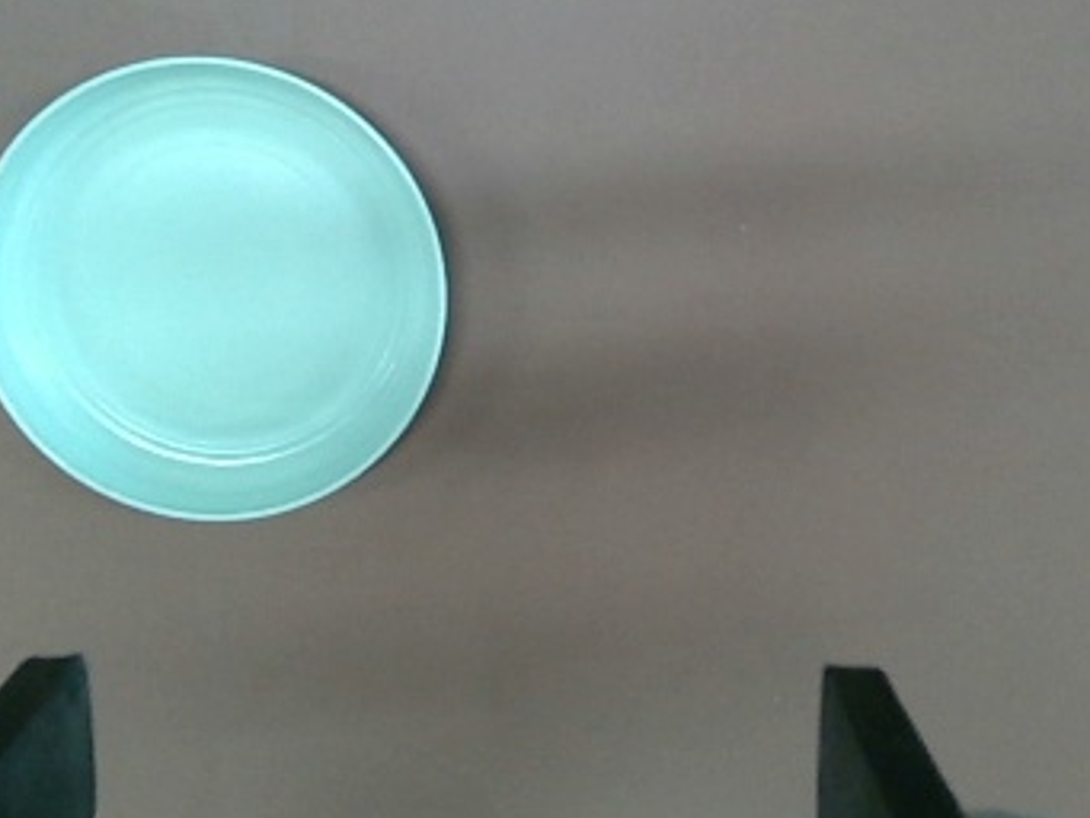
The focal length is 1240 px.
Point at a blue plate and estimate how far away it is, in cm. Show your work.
Pixel: (202, 254)
Edges: (206, 59), (206, 519)
Apparent span = 519 - 59 = 460 px
Real span ≈ 19.8 cm
Depth = focal length * real span / apparent span = 1240 * 19.8 / 460 = 53.4 cm
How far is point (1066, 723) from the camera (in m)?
0.58
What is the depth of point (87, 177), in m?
0.52
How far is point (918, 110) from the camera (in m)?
0.53
